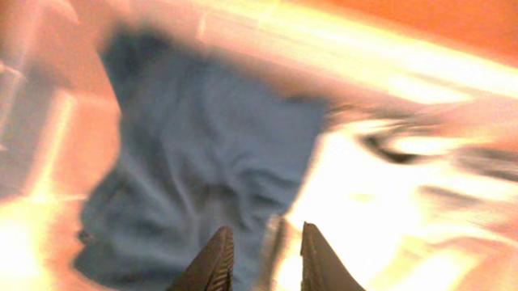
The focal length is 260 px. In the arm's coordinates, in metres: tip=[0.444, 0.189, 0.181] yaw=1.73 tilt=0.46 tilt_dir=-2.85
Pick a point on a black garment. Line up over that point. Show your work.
Black garment: at (205, 175)
Going straight down, the gripper lands at: (267, 187)
Gap right in the picture ~ -0.056 m
Gap up in the picture ~ 0.010 m
Picture right, in the arm's axes = (cos(yaw), sin(yaw)) = (cos(1.73), sin(1.73)) = (-0.159, 0.987)
Picture up, in the arm's axes = (-sin(yaw), cos(yaw)) = (-0.987, -0.159)
Move = gap right * picture right + gap up * picture up = -0.056 * (-0.159, 0.987) + 0.010 * (-0.987, -0.159) = (-0.001, -0.057) m
Target = tip + move = (0.444, 0.189) + (-0.001, -0.057) = (0.443, 0.132) m
Distance to move = sqrt((-0.001)**2 + (-0.057)**2) = 0.057 m
Lined up before the move (within 0.02 m)? 0.057 >= 0.02, so no
